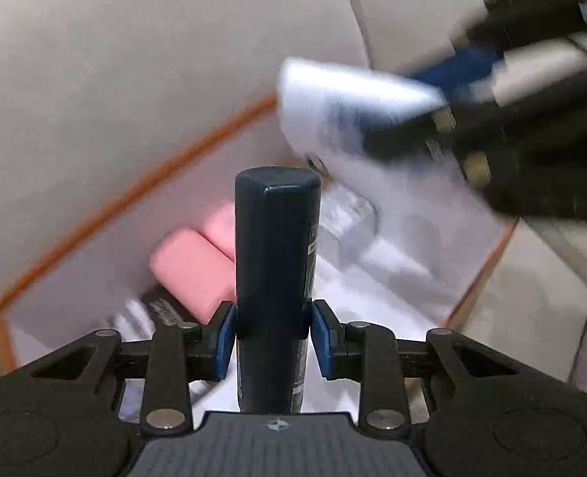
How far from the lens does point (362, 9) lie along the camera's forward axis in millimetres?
337

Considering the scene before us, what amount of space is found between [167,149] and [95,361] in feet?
0.78

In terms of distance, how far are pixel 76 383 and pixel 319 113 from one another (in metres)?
0.15

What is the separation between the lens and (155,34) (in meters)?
0.24

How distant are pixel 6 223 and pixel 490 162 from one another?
0.987ft

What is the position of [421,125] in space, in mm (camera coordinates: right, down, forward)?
(48, -42, 127)

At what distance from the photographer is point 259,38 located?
0.29 m

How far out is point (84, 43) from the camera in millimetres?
210

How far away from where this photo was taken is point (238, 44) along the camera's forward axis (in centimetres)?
28.1

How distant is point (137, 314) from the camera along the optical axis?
299mm

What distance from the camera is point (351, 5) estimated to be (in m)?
0.33

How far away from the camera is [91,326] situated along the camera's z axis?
0.964 feet

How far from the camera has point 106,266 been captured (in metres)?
0.28

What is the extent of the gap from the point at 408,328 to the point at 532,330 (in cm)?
12.5

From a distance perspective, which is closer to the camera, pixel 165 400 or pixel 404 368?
pixel 165 400

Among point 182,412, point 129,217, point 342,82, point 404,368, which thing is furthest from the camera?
point 129,217

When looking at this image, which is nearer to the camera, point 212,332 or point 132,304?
point 212,332

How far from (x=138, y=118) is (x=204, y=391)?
220mm

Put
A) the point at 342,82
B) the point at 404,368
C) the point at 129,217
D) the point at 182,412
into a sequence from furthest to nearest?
the point at 129,217 > the point at 342,82 > the point at 404,368 > the point at 182,412

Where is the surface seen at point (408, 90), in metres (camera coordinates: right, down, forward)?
(0.054, -0.068, 0.155)

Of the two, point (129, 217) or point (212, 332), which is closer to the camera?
point (212, 332)

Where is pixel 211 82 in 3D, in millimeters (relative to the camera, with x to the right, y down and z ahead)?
(-68, -129, 281)

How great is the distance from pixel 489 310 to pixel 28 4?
455 mm
